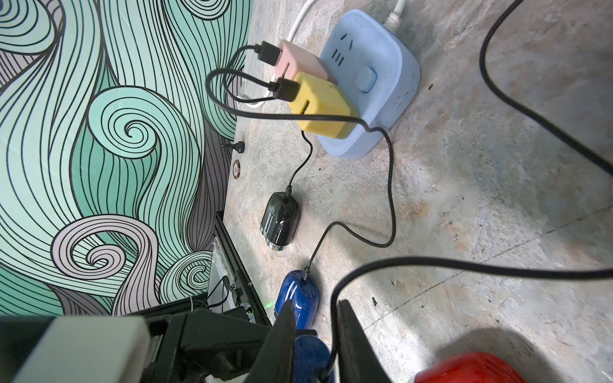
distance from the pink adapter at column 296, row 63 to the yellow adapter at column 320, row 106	1.6 in
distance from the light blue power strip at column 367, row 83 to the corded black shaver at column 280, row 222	7.1 in
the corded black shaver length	3.3 in
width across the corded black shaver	1.9 in
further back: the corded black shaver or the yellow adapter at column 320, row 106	The corded black shaver
